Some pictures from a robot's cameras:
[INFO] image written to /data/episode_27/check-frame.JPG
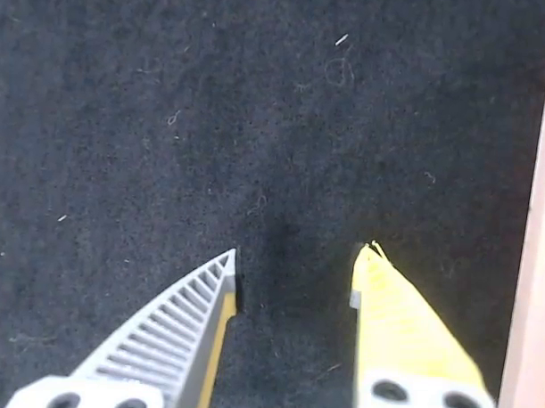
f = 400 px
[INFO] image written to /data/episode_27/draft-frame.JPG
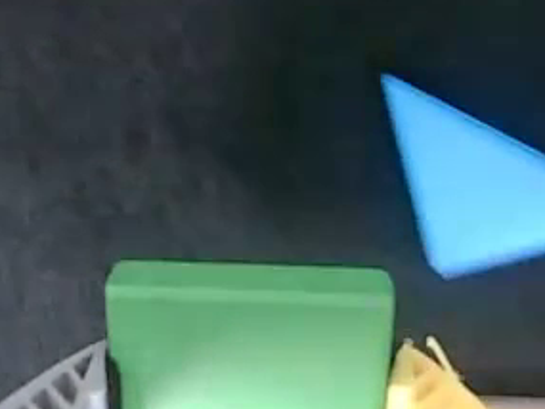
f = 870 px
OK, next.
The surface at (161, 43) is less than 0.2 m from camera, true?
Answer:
Yes
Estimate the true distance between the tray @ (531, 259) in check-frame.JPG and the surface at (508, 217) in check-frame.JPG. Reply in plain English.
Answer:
Straight-line distance, the tray @ (531, 259) in check-frame.JPG to the surface at (508, 217) in check-frame.JPG: 0.014 m.
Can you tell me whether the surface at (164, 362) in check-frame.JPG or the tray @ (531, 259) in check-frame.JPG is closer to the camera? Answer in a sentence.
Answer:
Out of the surface at (164, 362) in check-frame.JPG and the tray @ (531, 259) in check-frame.JPG, closest to the camera is the surface at (164, 362) in check-frame.JPG.
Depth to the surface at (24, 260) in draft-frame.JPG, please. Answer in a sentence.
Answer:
Relative to the camera, the surface at (24, 260) in draft-frame.JPG sits at a depth of 0.160 m.
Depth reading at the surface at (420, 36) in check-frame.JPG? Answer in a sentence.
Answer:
The surface at (420, 36) in check-frame.JPG sits 0.135 m from the camera.
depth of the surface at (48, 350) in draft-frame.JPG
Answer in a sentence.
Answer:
The photo places the surface at (48, 350) in draft-frame.JPG at a depth of 0.167 m.
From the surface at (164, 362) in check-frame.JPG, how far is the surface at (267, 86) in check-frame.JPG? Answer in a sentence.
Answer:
The estimated distance from the surface at (267, 86) in check-frame.JPG to the surface at (164, 362) in check-frame.JPG is 0.095 m.
